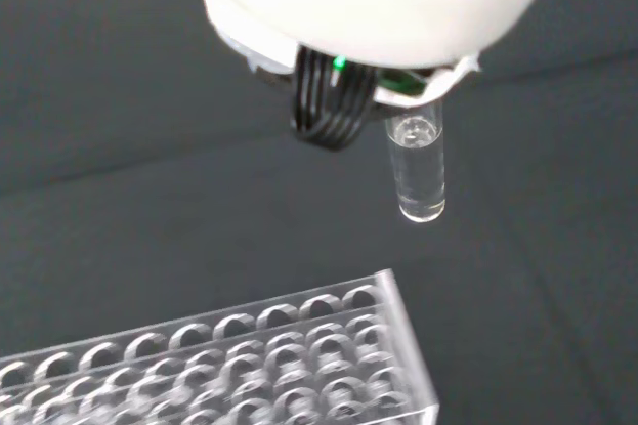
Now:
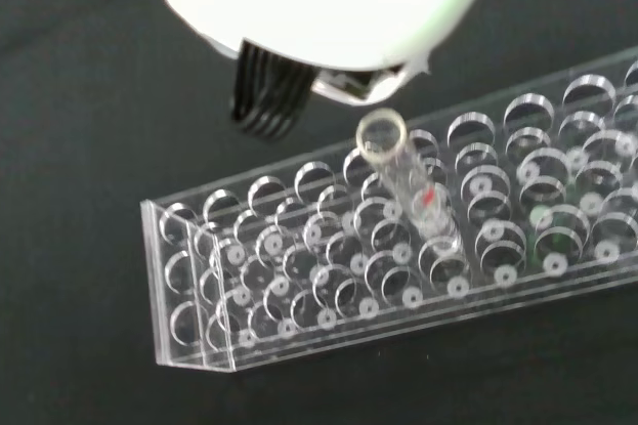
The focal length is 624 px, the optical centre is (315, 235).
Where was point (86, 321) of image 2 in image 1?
out of view
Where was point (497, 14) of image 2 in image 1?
[279, 245]
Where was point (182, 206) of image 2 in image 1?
out of view
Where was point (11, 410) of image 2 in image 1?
out of view
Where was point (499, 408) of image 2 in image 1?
out of view
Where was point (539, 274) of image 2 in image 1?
out of view
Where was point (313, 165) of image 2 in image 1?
[104, 345]
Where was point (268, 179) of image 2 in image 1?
[60, 356]
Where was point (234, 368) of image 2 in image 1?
out of view
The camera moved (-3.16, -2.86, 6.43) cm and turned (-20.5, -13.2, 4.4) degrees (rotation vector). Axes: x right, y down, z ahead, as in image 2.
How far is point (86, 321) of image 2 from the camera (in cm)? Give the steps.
Match in image 1: out of view, so can't triangulate
Depth ≈ 39.1 cm
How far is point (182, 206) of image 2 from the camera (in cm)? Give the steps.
Match in image 1: out of view, so can't triangulate
Depth ≈ 30.9 cm
